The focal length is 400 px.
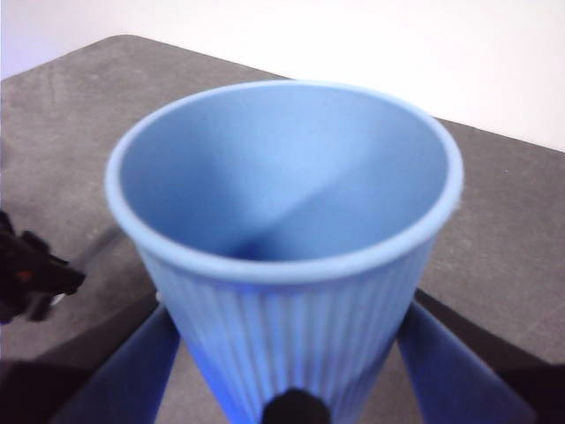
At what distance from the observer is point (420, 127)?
0.303 feet

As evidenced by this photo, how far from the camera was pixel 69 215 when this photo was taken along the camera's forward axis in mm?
520

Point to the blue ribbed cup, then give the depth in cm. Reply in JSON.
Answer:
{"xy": [282, 239], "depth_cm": 14.3}

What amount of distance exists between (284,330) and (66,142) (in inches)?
26.69

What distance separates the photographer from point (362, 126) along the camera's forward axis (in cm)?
11.1

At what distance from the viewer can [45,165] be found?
59.0 centimetres

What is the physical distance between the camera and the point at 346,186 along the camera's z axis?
0.403 ft

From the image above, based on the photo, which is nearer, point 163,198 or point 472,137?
point 163,198

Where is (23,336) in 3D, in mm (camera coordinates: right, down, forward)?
(-265, 125, 397)

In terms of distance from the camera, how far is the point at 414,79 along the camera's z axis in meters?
0.729

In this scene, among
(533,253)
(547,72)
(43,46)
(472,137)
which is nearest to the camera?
(533,253)

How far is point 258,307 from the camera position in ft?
0.211

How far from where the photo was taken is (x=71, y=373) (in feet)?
0.229

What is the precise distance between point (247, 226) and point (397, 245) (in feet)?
0.264

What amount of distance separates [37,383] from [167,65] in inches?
34.96

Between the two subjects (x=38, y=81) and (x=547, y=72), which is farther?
(x=38, y=81)

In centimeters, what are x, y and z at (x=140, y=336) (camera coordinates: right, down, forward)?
(-3.5, 2.9, 9.3)
